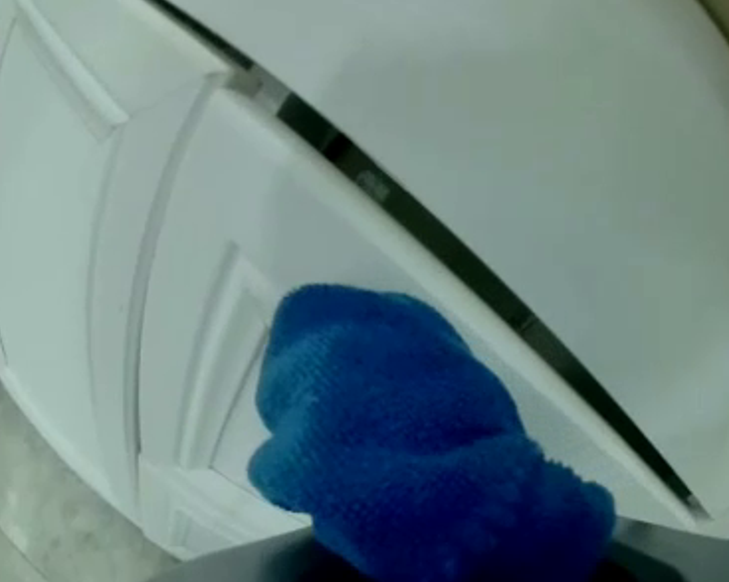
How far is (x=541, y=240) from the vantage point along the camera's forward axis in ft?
0.219

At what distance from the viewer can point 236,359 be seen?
10.9 cm

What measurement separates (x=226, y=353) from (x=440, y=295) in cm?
7.8

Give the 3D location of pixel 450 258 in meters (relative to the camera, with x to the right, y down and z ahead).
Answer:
(0.022, -0.009, 0.076)

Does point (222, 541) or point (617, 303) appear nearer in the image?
point (617, 303)

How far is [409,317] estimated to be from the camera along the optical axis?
93mm

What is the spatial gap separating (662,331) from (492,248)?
5.9cm

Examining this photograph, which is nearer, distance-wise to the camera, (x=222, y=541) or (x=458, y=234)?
(x=458, y=234)

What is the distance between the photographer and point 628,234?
0.057 m

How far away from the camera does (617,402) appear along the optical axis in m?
0.069

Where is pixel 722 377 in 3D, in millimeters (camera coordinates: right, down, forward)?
(118, 23, 51)

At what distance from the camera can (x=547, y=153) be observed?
0.200ft

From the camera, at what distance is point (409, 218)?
7.8 cm

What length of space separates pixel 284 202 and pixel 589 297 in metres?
0.085

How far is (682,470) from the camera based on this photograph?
0.204 feet

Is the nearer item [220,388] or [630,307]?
[630,307]

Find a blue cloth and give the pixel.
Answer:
(413, 458)

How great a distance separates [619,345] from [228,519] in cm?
25.7
